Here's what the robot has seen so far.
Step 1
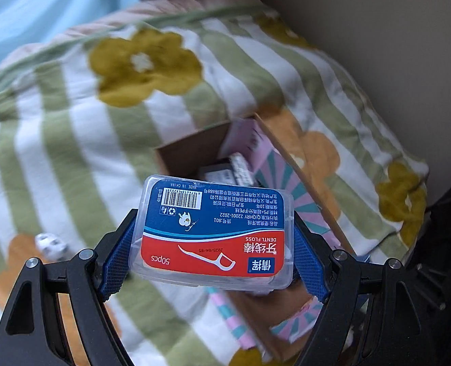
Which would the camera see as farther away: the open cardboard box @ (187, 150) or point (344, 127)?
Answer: Point (344, 127)
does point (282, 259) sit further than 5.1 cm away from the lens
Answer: Yes
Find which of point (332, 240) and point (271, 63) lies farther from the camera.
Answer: Point (271, 63)
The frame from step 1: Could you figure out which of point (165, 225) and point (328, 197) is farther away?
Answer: Point (328, 197)
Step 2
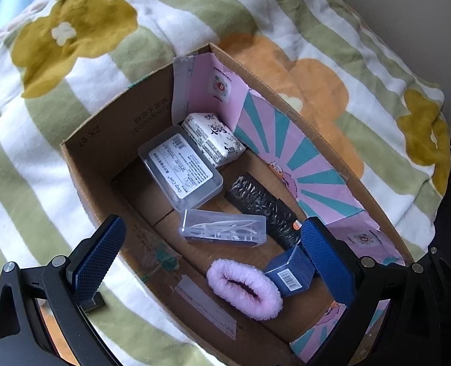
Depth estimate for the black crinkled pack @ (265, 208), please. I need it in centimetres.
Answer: About 21.8 cm
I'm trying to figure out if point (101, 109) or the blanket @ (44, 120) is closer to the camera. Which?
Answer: Point (101, 109)
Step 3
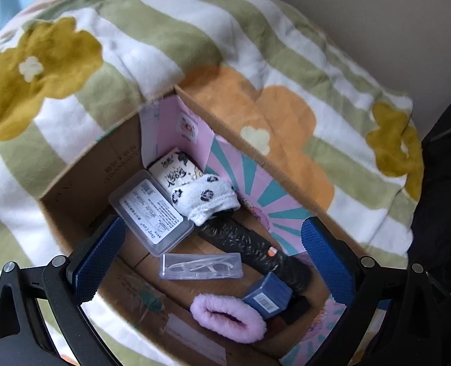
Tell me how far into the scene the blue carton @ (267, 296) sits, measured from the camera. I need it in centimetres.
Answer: About 18.9 cm
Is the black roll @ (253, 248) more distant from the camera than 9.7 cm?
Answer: Yes
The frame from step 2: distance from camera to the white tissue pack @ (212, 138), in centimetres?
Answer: About 20.8 cm
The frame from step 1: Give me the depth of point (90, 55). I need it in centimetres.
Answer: About 35.0 cm
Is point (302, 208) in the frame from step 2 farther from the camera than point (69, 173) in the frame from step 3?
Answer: Yes
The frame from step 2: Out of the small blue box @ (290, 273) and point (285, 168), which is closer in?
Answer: The small blue box @ (290, 273)
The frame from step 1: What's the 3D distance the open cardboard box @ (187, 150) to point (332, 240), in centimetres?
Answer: About 25.0 cm
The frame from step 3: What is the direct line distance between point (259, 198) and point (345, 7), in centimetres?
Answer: About 61.6 cm
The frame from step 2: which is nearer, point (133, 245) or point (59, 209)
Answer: Point (133, 245)
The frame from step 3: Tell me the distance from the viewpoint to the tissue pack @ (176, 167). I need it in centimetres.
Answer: About 23.8 cm
